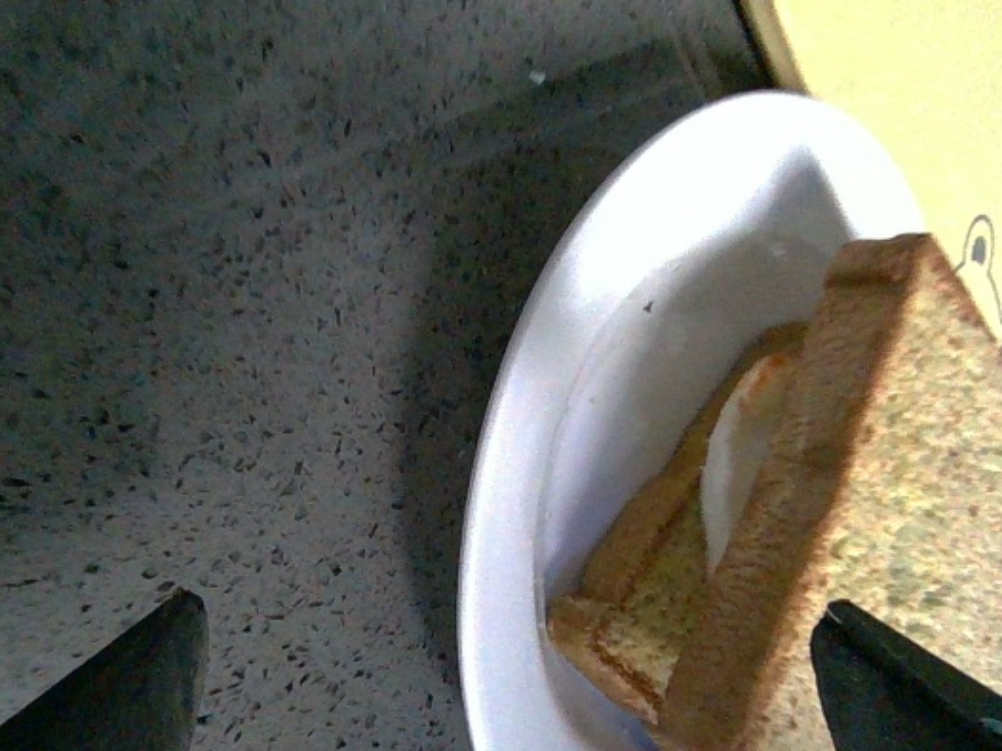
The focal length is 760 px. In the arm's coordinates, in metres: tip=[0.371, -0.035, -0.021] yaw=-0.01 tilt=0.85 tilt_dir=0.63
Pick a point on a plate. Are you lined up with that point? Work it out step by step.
Plate: pixel (499, 565)
Going straight down, the gripper lands at: (290, 559)
Error right in the picture: about 0.028 m
Error up in the picture: about 0.000 m
Picture right, in the arm's axes = (cos(yaw), sin(yaw)) = (cos(-0.01), sin(-0.01)) = (1.000, -0.010)
Picture up, in the arm's axes = (-sin(yaw), cos(yaw)) = (0.010, 1.000)
Move = error right * picture right + error up * picture up = 0.028 * (1.000, -0.010) + 0.000 * (0.010, 1.000) = (0.028, 0.000) m
Goal = tip + move = (0.371, -0.035) + (0.028, 0.000) = (0.399, -0.035) m
Distance to move = sqrt(0.028^2 + 0.000^2) = 0.028 m
Lined up (within 0.02 m)? 0.028 >= 0.02, so no
